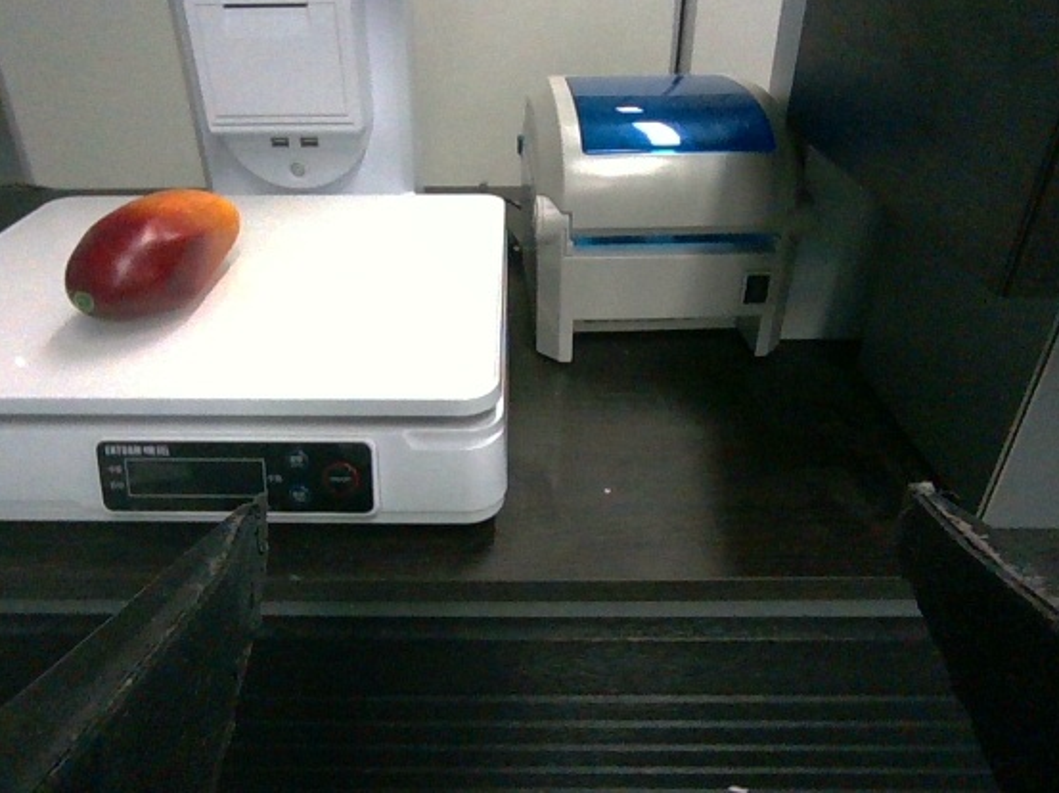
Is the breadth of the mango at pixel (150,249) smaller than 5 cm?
nope

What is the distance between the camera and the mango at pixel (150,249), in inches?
15.4 in

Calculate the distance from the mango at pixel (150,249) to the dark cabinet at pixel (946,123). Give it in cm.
36.6 cm

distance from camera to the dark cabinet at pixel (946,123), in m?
0.304 m

